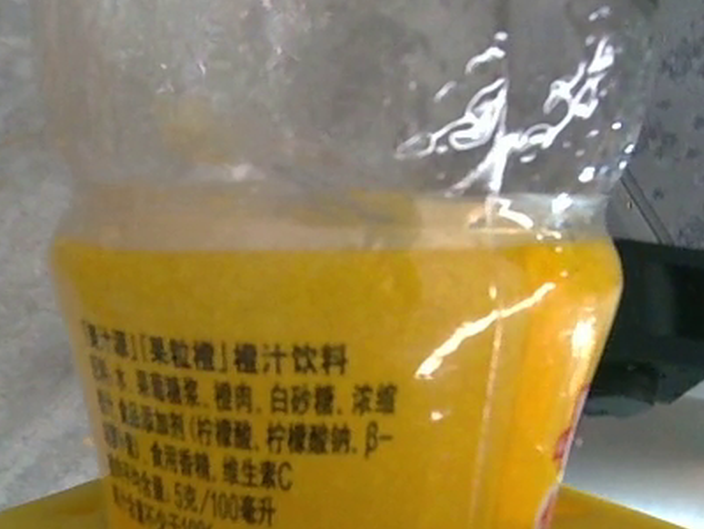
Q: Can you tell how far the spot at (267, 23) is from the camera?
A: About 6.3 centimeters.
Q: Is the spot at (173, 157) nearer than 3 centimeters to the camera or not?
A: No.
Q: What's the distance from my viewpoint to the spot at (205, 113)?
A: About 6.2 centimeters.
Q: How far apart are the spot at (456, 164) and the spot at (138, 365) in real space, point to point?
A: About 3.2 centimeters.
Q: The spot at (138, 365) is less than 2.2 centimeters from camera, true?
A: No.
